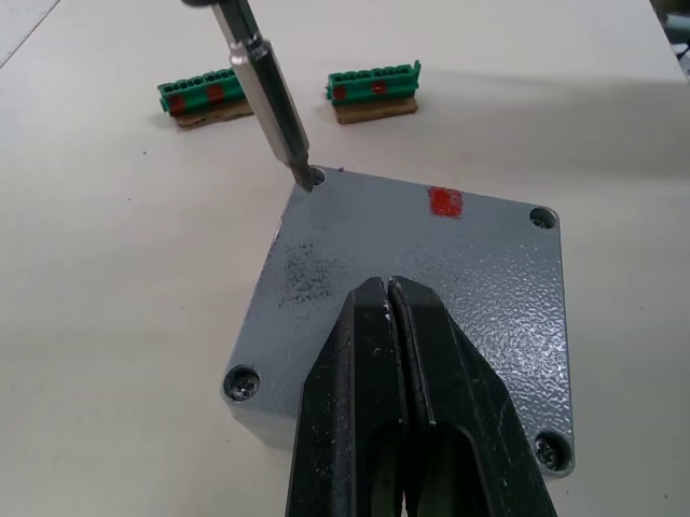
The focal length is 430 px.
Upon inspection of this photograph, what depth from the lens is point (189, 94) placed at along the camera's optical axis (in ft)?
0.635

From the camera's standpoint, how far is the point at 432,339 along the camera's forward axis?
0.074 m

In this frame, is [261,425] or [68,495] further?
[68,495]

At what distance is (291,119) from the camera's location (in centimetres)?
10.1

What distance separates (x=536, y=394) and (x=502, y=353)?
1.1 cm

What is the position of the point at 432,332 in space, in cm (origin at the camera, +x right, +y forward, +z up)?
(1.6, 7.7, -1.3)

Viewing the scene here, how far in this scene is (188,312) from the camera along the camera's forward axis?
14.7 cm

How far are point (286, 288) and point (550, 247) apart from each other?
0.230 ft

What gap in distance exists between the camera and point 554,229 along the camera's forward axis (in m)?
0.115

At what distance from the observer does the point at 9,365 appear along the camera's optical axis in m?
0.136

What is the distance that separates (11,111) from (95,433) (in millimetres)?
168

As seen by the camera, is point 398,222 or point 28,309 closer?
point 398,222

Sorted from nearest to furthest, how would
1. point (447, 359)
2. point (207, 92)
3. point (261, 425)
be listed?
point (447, 359) → point (261, 425) → point (207, 92)

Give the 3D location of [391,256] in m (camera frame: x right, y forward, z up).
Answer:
(0.011, 0.107, 0.000)

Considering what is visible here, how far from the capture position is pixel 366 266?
10.5cm

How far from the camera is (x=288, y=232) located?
10.8cm

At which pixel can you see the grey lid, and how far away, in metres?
(474, 269), 0.107 metres
